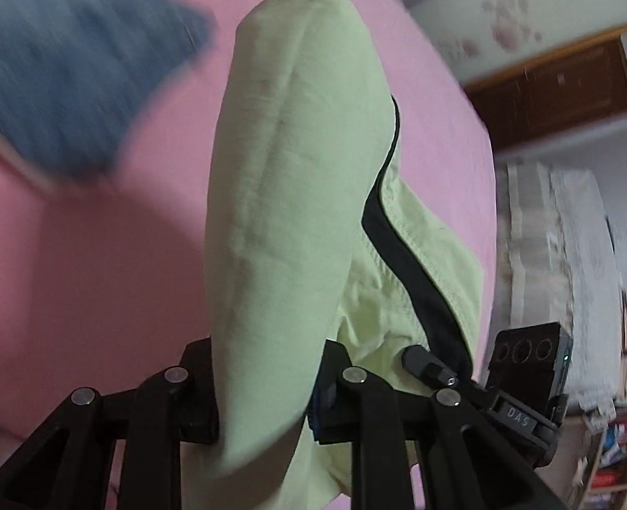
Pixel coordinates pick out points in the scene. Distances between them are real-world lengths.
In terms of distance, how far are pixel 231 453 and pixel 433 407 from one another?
56 mm

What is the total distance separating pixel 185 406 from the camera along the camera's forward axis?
2.91 inches

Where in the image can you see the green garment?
(276, 193)

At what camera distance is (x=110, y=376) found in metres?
0.28

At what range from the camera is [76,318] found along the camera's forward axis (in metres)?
0.26

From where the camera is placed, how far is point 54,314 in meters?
0.24

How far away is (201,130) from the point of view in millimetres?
374

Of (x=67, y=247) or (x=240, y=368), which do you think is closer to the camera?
(x=240, y=368)

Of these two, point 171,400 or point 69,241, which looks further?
point 69,241

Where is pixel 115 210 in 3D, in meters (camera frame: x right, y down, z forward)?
(-0.217, -0.048, 0.296)

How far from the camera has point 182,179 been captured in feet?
1.15

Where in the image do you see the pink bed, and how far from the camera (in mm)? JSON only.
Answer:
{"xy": [21, 239], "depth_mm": 222}

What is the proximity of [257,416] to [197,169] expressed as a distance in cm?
35.4

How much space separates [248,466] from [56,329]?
300 mm

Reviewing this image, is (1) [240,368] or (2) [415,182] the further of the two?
(2) [415,182]

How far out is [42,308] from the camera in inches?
9.19

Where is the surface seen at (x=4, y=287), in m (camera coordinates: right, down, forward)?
(-0.317, 0.039, 0.208)

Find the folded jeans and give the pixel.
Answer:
[62, 50]

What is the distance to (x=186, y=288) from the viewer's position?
0.35 meters

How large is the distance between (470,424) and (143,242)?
0.34 m
